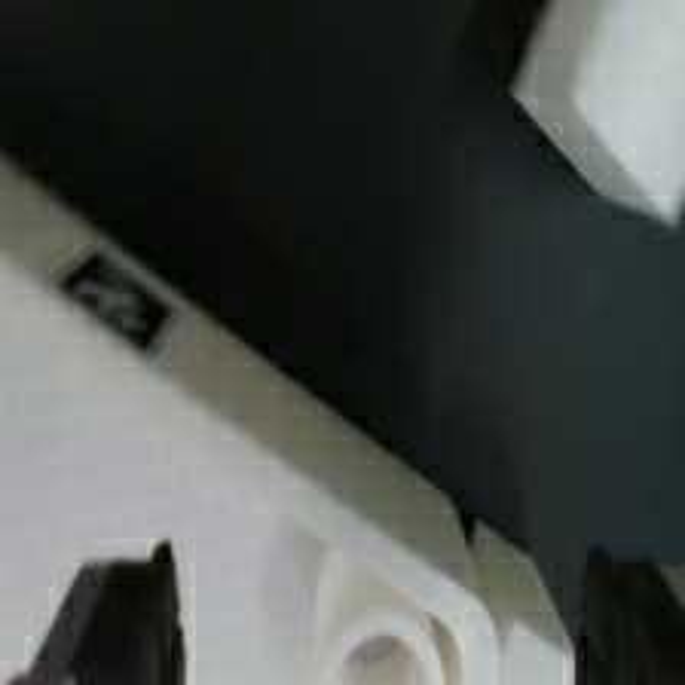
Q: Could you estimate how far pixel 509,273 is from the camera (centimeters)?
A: Looks like 14cm.
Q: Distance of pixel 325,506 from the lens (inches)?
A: The depth is 4in.
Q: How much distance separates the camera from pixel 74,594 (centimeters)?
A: 7cm from the camera.
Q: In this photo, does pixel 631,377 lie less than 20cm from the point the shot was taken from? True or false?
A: true
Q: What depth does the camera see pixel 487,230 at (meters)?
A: Somewhere near 0.14m.
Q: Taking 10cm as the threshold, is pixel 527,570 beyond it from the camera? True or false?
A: true
